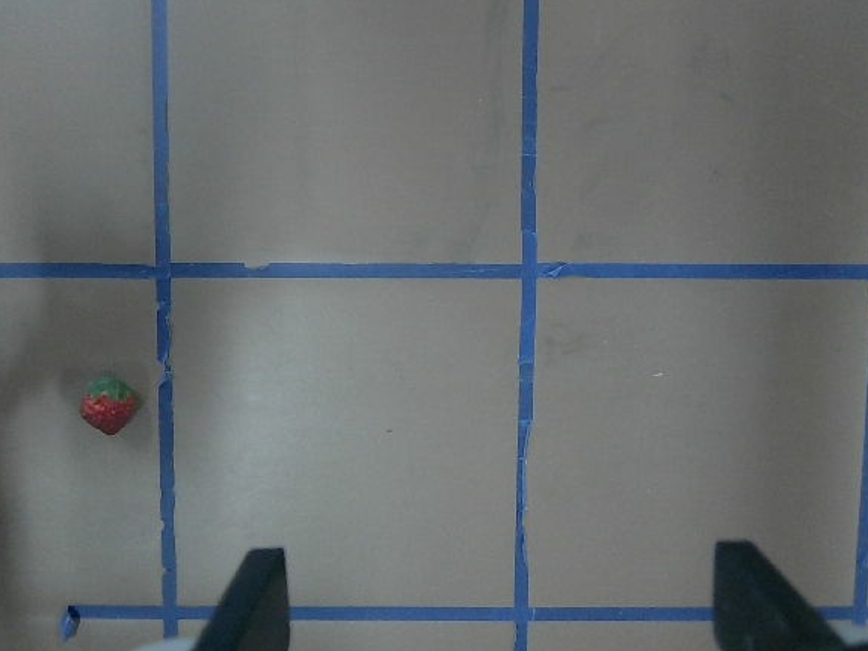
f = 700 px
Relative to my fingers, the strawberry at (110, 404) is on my left.
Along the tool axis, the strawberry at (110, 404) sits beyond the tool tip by 27.9 centimeters.
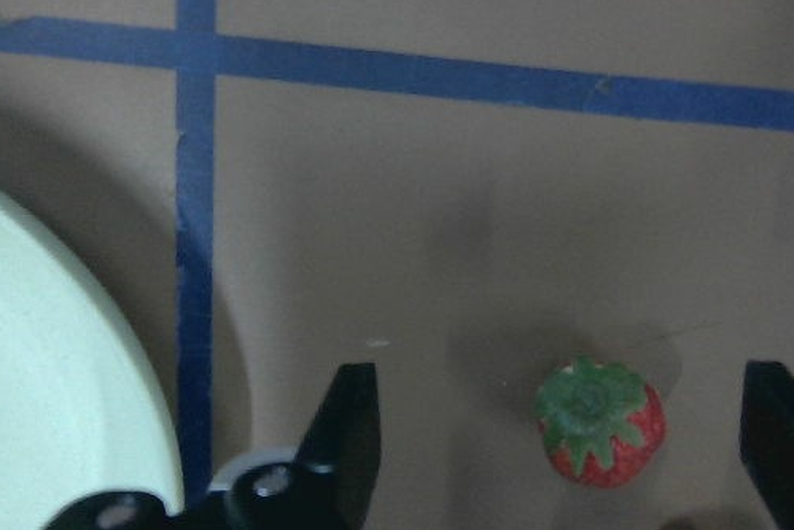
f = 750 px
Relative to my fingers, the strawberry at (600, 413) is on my right.
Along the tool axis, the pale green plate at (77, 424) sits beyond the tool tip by 3.2 centimeters.
